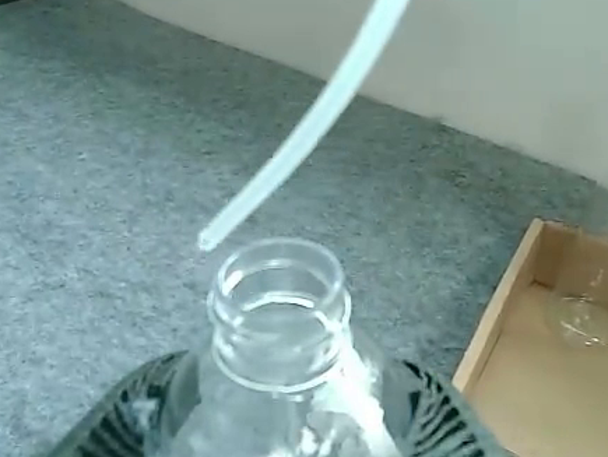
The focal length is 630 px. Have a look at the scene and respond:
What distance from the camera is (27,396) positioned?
11.01 inches

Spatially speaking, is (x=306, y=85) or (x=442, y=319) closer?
(x=442, y=319)

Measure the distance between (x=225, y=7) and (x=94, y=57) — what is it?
0.422 ft

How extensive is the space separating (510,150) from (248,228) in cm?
21.8

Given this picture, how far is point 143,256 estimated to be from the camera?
35.8 cm

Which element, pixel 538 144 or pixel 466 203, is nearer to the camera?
pixel 466 203

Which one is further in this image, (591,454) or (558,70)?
(558,70)

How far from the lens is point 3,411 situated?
273 millimetres

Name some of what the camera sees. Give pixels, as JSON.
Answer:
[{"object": "clear bottle", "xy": [283, 310]}]

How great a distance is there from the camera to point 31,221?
14.98 inches

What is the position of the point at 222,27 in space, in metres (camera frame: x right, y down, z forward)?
(-0.077, -0.191, 0.608)

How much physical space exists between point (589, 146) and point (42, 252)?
0.367m

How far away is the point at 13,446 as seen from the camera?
0.260 metres

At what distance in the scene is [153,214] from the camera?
0.391 metres

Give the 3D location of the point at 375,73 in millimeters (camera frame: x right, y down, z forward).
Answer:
(59, -129, 526)

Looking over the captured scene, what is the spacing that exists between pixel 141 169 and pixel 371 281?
0.595ft

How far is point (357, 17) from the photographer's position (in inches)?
20.26

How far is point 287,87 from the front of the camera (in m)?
0.540
